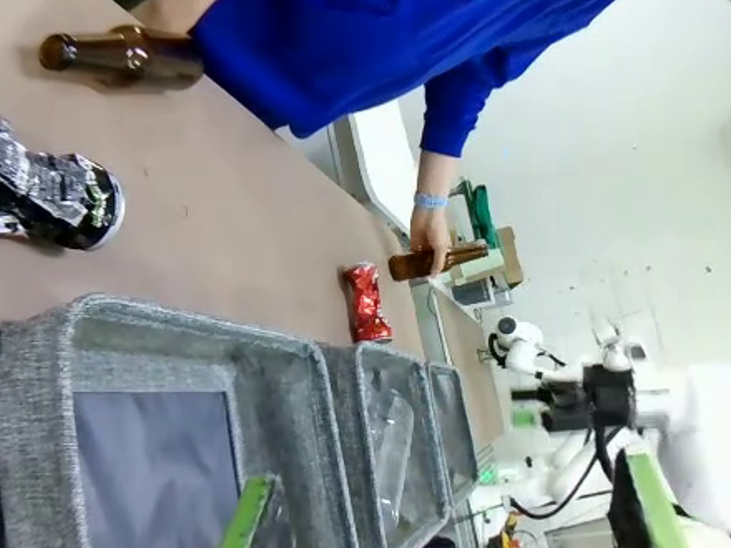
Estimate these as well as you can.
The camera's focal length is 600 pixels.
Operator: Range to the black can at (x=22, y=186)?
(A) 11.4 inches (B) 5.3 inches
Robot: A
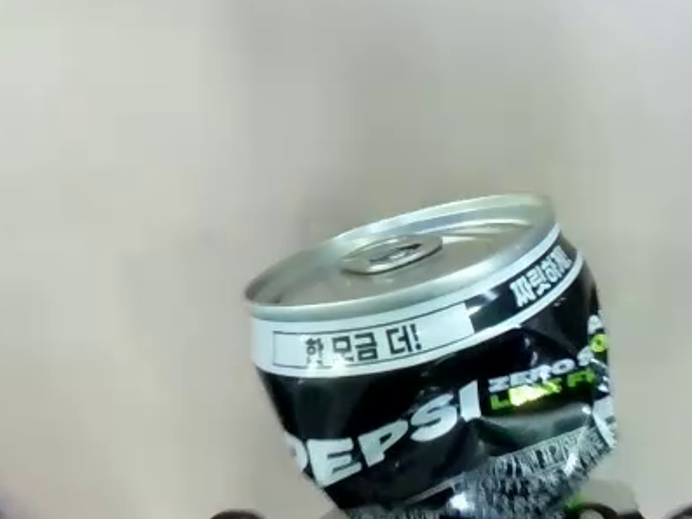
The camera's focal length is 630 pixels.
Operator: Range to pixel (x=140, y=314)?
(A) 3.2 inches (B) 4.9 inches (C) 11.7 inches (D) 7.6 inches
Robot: D
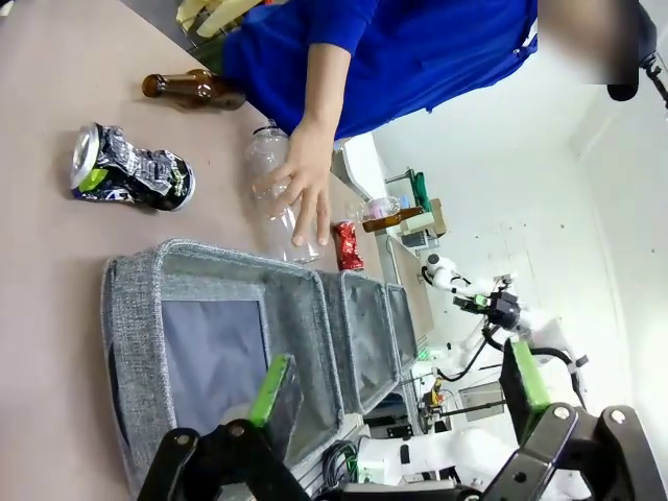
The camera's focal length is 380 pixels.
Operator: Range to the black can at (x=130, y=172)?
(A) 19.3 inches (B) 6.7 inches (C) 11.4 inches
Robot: C
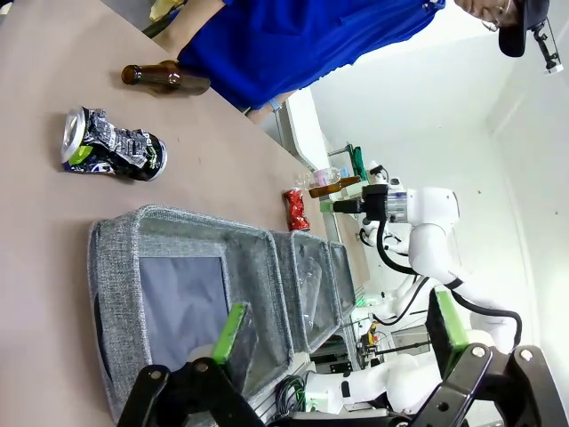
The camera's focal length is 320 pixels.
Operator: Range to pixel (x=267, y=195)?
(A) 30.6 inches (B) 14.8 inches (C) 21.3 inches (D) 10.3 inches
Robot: A
